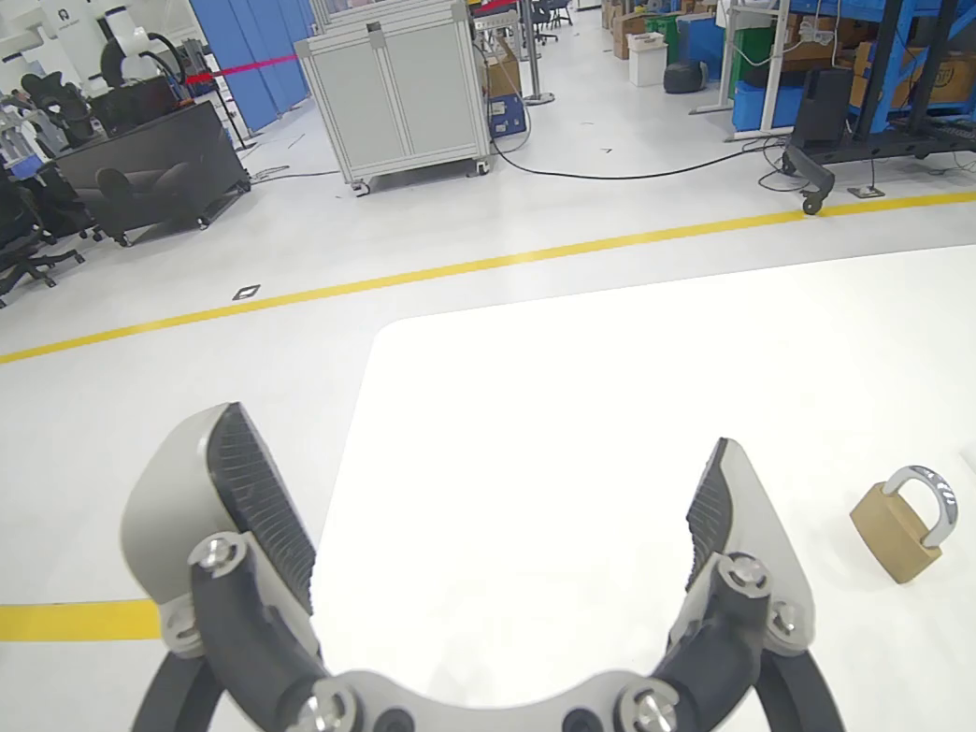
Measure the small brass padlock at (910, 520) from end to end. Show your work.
True size: about 4.4 cm
Opposite edges: (883, 482), (938, 558)
Size in pixels = sqrt((938 - 883)^2 + (558 - 482)^2) = 94 px
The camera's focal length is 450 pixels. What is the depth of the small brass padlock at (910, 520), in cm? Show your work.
Distance from the camera = focal length * true size / size in pixels = 450 * 4.4 / 94 = 21.1 cm
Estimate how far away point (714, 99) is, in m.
3.249
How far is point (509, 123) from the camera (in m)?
3.270
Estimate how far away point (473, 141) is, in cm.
272.7
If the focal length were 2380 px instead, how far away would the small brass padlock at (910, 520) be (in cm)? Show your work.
Distance from the camera = focal length * true size / size in pixels = 2380 * 4.4 / 94 = 111.4 cm
